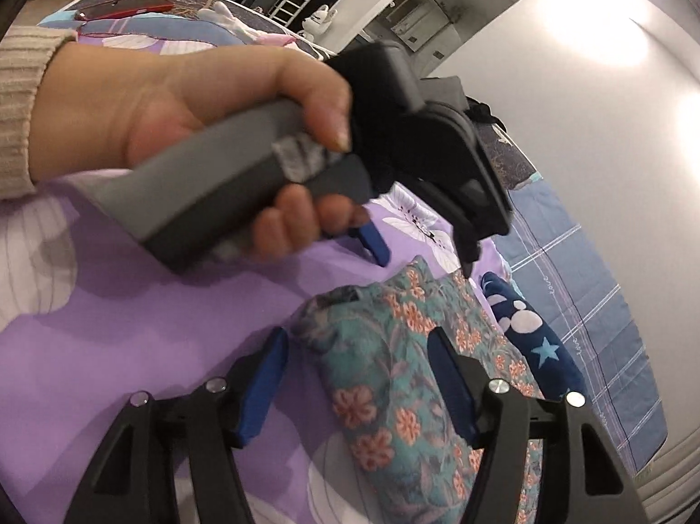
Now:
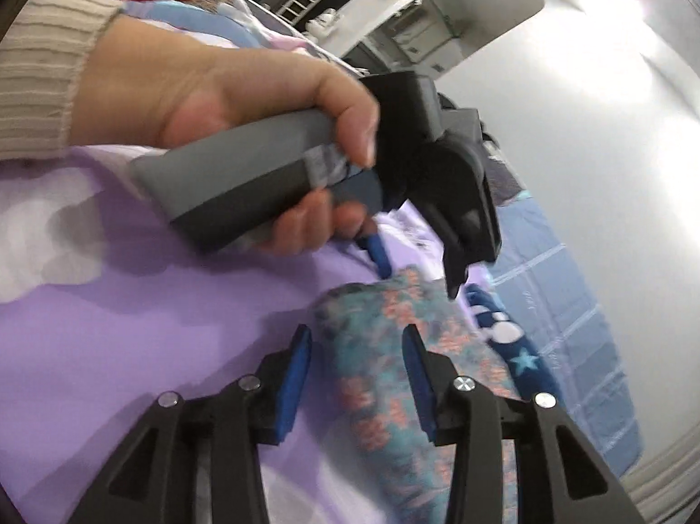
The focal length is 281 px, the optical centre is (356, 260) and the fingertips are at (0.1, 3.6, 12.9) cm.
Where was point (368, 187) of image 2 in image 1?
[353, 174]
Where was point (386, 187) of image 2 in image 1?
[372, 171]
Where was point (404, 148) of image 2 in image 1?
[383, 125]
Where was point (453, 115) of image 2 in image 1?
[433, 84]
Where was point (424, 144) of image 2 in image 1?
[404, 118]
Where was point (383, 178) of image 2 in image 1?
[367, 162]
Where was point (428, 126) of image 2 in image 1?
[405, 98]
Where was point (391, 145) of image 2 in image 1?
[369, 124]
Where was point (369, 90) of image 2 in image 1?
[336, 71]
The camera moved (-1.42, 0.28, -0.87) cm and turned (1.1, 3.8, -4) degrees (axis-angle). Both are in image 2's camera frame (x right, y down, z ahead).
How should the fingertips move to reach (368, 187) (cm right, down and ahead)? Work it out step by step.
In image 1: (353, 174)
Lens distortion: small
Corrected for the turn = (353, 174) rotated by (-1.1, -3.8, 4) degrees = (340, 179)
Parallax in x = 340 - 368 = -28 px
Pixels from centre = 340 - 356 = -16 px
Depth = (focal length * move right - pixels from centre * move ahead) / parallax = (281 * (-1.42) - (-16) * (-0.87)) / (-28) = (-399.02 - 13.92) / (-28) = -412.94 / (-28) = 14.7 cm
Right of the camera = (x - centre x) * depth / focal length = (368 - 356) * 14.7 / 281 = 0.6 cm
Down from the camera = (y - centre y) * depth / focal length = (187 - 260) * 14.7 / 281 = -3.8 cm
From the fingertips = (right, down, depth) - fingertips = (0.6, -3.8, 14.7) - (0.1, 3.6, 12.9) = (0.5, -7.4, 1.8) cm
Is that point where the fingertips would close? no
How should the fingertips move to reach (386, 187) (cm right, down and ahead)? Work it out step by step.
In image 1: (372, 171)
Lens distortion: small
Corrected for the turn = (372, 171) rotated by (-1.1, -3.8, 4) degrees = (359, 178)
Parallax in x = 359 - 386 = -27 px
Pixels from centre = 359 - 356 = 3 px
Depth = (focal length * move right - pixels from centre * move ahead) / parallax = (281 * (-1.42) - 3 * (-0.87)) / (-27) = (-399.02 - (-2.61)) / (-27) = -396.41 / (-27) = 14.7 cm
Right of the camera = (x - centre x) * depth / focal length = (386 - 356) * 14.7 / 281 = 1.6 cm
Down from the camera = (y - centre y) * depth / focal length = (187 - 260) * 14.7 / 281 = -3.8 cm
From the fingertips = (right, down, depth) - fingertips = (1.6, -3.8, 14.7) - (0.1, 3.6, 12.9) = (1.5, -7.4, 1.8) cm
Is that point where the fingertips would close? no
